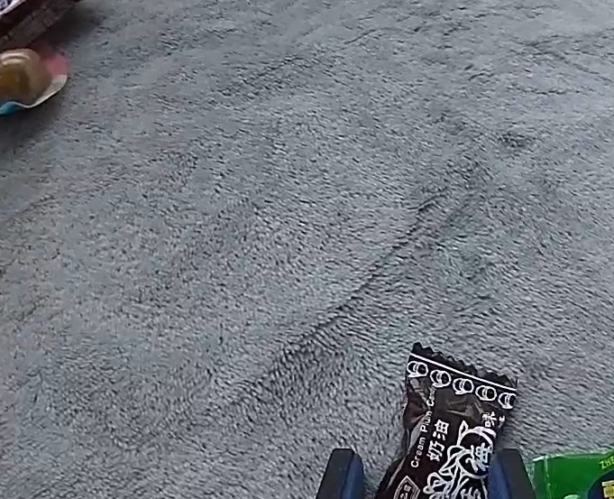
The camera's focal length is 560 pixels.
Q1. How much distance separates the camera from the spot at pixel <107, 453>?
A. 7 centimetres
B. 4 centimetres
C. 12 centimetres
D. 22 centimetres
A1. C

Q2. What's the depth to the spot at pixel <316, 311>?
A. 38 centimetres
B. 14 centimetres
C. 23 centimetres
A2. B

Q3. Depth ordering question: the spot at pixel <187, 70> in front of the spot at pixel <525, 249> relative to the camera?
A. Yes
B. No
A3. B

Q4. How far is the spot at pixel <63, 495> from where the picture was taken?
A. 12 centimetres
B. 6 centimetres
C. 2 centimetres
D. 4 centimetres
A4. A

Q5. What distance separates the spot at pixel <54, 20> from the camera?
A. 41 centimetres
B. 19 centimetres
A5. B

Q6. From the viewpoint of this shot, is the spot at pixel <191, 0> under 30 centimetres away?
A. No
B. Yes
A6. B

